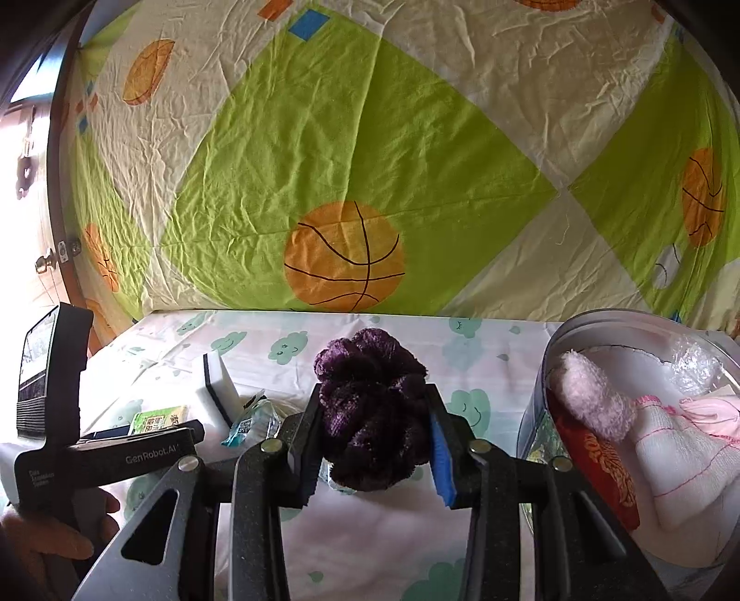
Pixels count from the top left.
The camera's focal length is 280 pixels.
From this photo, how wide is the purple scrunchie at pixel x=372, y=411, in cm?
3.9 centimetres

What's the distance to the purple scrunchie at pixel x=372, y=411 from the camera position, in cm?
Approximately 9.5 centimetres.

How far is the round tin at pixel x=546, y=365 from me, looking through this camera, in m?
That's 0.160 metres.

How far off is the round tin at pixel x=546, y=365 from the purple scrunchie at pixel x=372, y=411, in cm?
Straight line: 13.2 centimetres.

